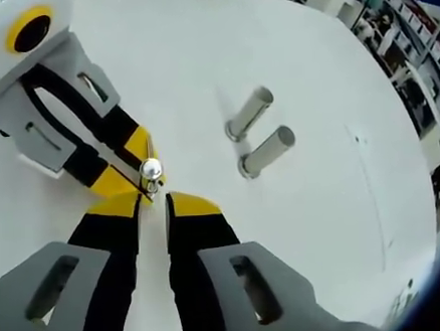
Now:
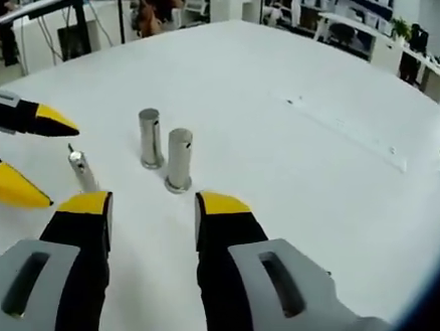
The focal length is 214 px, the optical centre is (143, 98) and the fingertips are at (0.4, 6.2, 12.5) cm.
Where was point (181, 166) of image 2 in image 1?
[263, 157]
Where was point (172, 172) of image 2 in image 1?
[253, 157]
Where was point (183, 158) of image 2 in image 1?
[271, 154]
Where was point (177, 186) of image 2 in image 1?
[247, 170]
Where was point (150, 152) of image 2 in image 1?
[241, 126]
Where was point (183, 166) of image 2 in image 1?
[265, 158]
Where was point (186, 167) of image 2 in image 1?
[267, 161]
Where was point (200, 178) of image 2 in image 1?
[271, 179]
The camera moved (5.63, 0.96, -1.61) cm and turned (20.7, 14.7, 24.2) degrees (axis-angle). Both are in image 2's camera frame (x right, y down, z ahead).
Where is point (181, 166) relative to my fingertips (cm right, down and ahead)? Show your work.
In image 1: (263, 157)
Lens distortion: too large to triangulate
Depth by eye ~ 17.3 cm
Right of the camera ~ 3.2 cm
Down from the camera ~ 5.8 cm
From the fingertips = (right, down, depth) - fingertips = (3.2, 5.8, 17.3) - (0.4, 6.2, 12.5) = (2.8, -0.4, 4.8) cm
Between the fingers? no
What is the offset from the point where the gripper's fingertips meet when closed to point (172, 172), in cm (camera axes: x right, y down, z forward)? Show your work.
In image 1: (253, 157)
Lens distortion: too large to triangulate
Depth by eye ~ 18.0 cm
Right of the camera ~ 2.6 cm
Down from the camera ~ 6.5 cm
From the fingertips = (right, down, depth) - fingertips = (2.6, 6.5, 18.0) - (0.4, 6.2, 12.5) = (2.2, 0.3, 5.5) cm
Between the fingers? no
